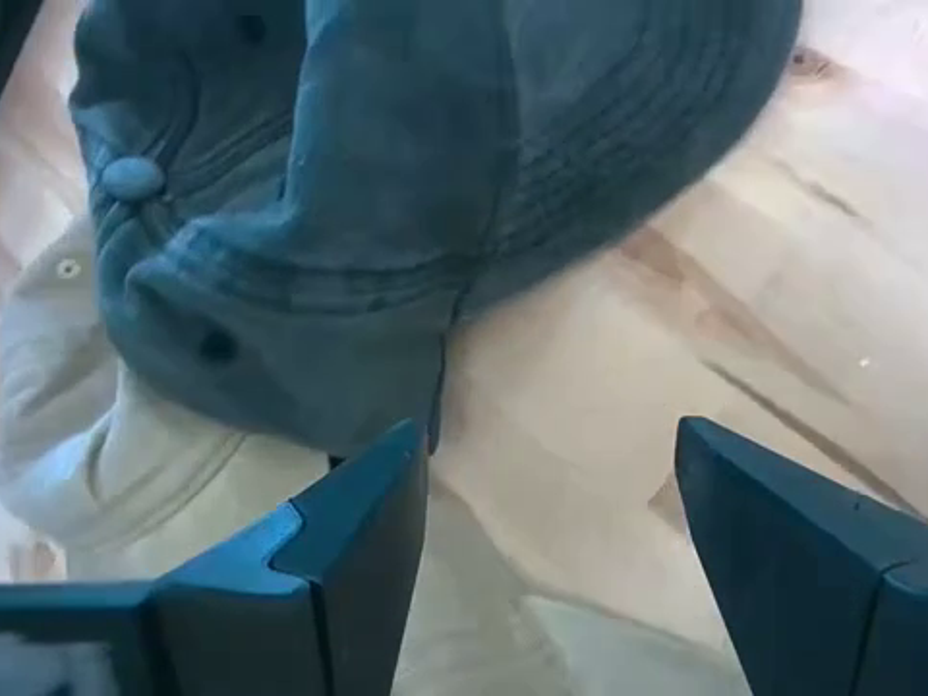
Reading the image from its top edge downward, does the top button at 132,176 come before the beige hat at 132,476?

Yes

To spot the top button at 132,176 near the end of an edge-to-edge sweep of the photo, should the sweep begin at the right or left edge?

Right

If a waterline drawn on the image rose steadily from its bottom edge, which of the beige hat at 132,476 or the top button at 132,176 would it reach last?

The top button

